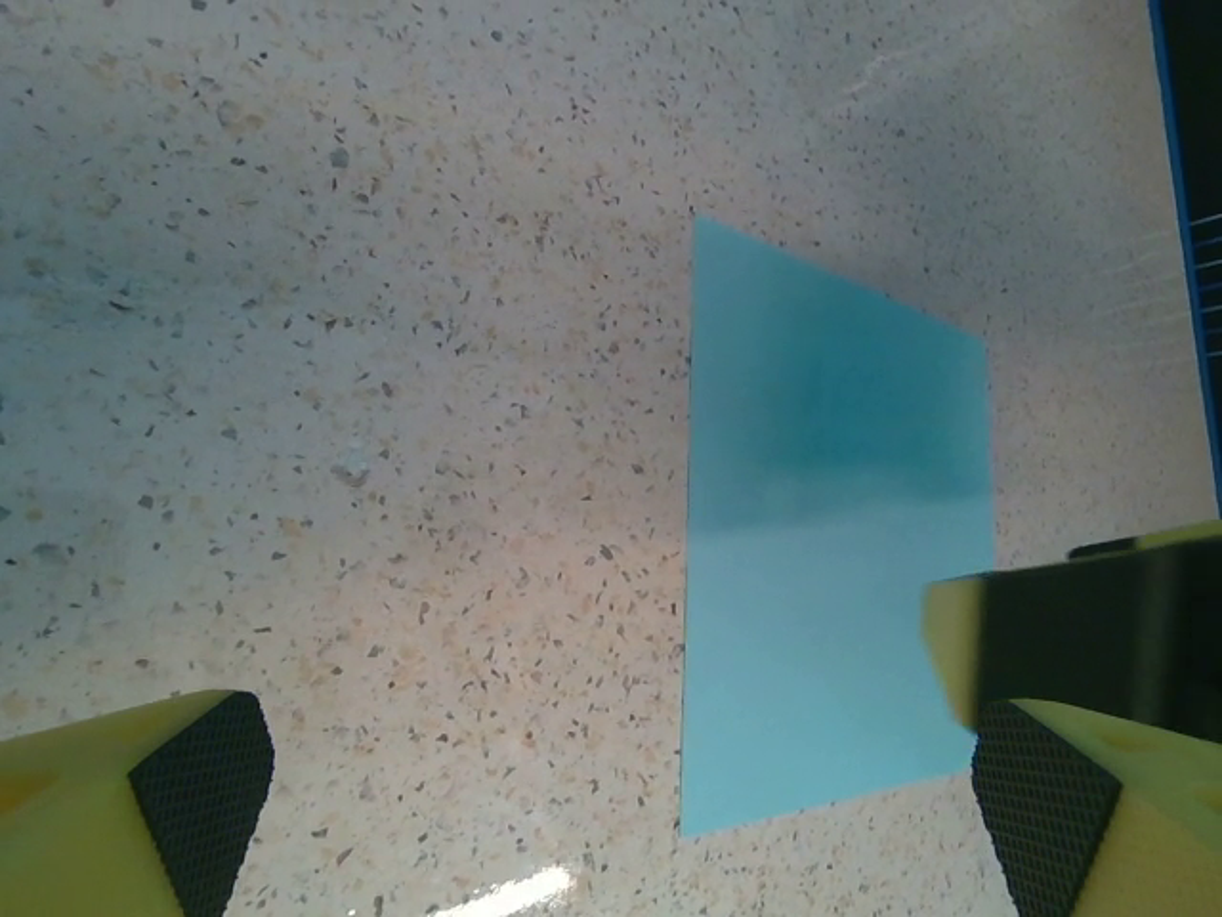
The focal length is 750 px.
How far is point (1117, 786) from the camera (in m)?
0.068
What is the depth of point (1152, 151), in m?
0.546
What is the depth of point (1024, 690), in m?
0.159
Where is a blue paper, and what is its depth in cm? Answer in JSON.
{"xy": [842, 488], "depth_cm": 27.3}
